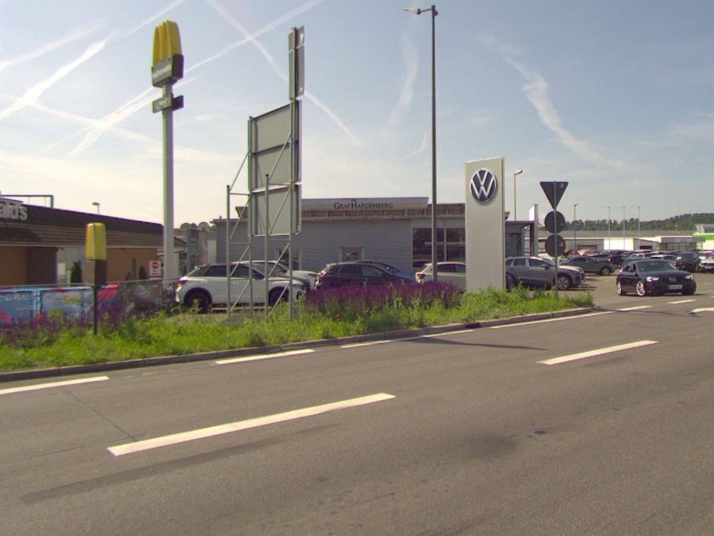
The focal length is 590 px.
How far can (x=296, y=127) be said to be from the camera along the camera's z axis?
36.9 ft

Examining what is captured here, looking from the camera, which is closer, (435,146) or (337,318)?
(337,318)

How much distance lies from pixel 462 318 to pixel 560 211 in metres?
5.51

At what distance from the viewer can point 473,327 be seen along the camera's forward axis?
11.7 m

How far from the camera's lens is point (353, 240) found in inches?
1158

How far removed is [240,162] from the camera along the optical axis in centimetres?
1261

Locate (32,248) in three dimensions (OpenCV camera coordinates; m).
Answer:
(-14.88, -0.90, 28.46)

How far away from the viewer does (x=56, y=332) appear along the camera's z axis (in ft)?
31.7

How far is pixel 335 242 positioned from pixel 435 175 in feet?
44.9

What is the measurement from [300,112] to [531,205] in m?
33.7

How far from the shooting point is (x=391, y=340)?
10.1 meters

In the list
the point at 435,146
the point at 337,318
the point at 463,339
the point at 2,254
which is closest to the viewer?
the point at 463,339

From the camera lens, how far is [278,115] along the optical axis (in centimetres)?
1183

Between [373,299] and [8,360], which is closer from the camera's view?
[8,360]

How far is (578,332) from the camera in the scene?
10.8m

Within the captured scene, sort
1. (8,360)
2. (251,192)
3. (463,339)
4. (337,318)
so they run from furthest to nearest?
(251,192)
(337,318)
(463,339)
(8,360)

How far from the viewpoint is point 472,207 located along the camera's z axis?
54.4ft

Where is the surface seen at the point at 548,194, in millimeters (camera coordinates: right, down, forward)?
(5188, -1904, 15503)

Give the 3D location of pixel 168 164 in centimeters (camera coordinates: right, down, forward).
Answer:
(-1006, -534, 3235)

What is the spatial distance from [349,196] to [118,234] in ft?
49.5

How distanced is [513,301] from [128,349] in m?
9.43

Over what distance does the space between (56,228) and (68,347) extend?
2266cm
